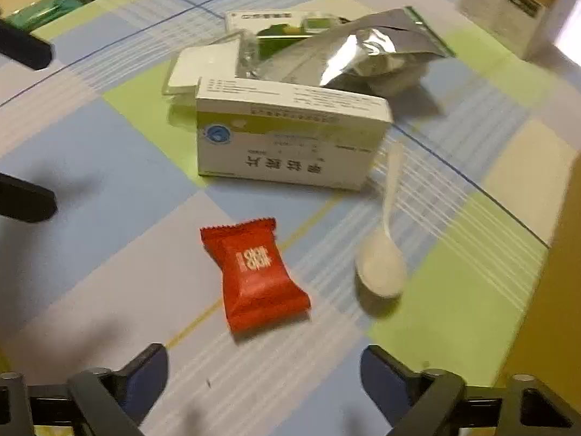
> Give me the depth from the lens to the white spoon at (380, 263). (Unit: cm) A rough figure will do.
25
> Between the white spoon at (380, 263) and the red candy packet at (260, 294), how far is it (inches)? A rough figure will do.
3
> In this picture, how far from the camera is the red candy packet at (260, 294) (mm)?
221
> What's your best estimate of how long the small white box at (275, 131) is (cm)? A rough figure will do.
12
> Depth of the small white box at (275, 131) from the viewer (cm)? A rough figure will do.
24
